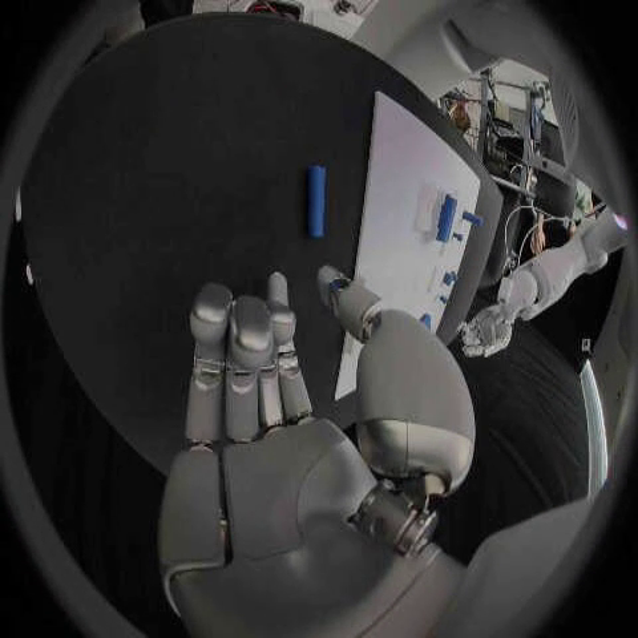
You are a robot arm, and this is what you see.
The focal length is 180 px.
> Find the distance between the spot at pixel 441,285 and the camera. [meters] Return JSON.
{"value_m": 0.355}
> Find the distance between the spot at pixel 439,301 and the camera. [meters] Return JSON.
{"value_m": 0.389}
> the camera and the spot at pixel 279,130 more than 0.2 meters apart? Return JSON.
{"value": false}
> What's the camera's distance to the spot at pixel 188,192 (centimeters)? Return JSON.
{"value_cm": 10.2}
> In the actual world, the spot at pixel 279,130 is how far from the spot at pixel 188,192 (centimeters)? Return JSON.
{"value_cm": 8.2}
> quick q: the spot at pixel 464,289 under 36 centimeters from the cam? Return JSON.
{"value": false}
